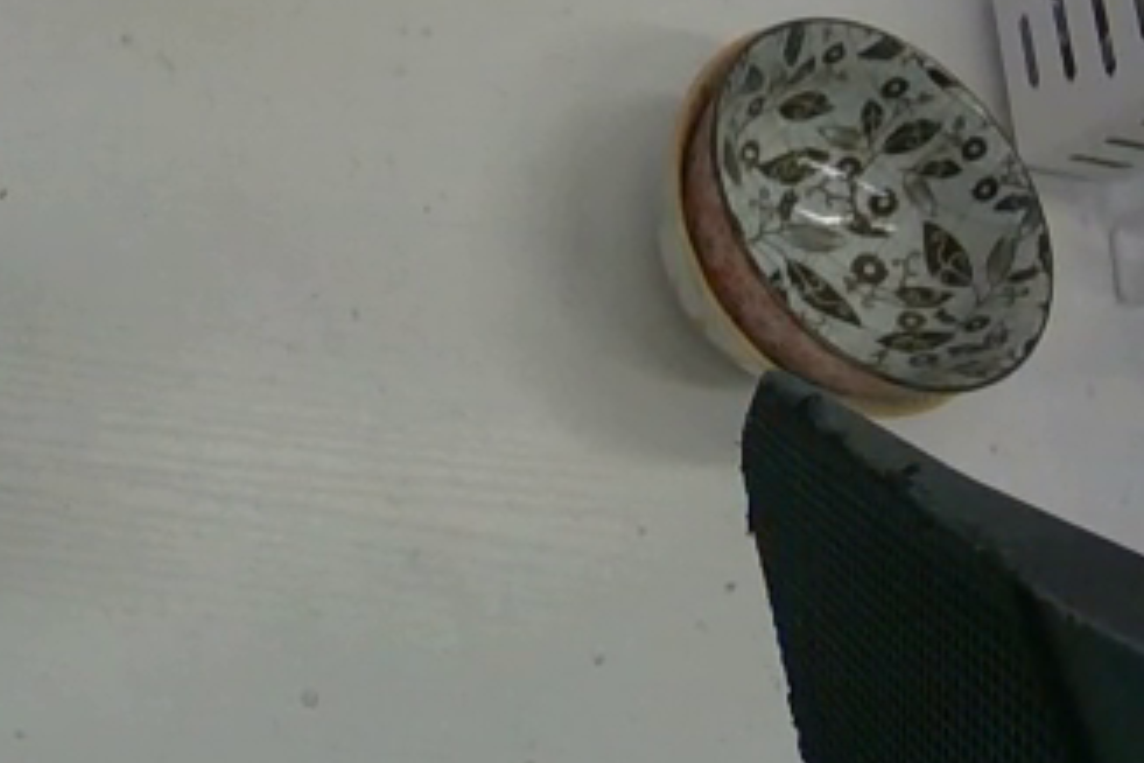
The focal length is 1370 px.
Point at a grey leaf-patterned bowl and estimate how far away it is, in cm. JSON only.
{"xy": [876, 194], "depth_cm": 43.5}
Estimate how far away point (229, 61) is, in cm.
40.4
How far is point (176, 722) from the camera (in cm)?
34.5
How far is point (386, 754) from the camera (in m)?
0.36
